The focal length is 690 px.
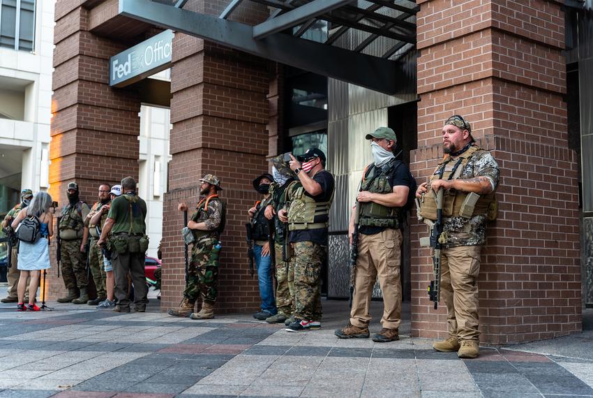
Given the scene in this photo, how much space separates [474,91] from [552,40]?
1284mm

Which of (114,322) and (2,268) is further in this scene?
(2,268)

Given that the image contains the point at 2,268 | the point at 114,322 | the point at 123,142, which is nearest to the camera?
the point at 114,322

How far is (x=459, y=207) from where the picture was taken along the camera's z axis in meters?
6.08

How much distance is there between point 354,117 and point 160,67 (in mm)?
3918

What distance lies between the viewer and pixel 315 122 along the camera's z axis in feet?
48.8

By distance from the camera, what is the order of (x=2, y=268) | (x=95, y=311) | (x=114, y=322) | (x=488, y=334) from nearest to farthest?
1. (x=488, y=334)
2. (x=114, y=322)
3. (x=95, y=311)
4. (x=2, y=268)

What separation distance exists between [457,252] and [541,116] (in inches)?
84.2

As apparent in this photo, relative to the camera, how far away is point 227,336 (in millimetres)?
7391

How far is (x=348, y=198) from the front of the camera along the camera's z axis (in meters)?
13.7

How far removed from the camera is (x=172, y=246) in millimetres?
10828

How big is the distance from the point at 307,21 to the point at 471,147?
5473 millimetres

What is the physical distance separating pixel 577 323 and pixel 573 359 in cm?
164

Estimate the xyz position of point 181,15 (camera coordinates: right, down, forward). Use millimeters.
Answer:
(-1669, -2657, 9914)

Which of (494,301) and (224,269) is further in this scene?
(224,269)

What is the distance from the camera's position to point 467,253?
6.04 meters

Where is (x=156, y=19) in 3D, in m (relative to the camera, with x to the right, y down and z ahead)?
(-2.01, -2.57, 9.86)

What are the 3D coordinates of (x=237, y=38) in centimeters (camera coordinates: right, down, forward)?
(-89, -242, 1034)

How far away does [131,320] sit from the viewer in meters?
9.34

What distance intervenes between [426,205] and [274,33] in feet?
17.4

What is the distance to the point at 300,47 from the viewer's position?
36.4 feet

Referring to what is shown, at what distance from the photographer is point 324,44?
37.6ft
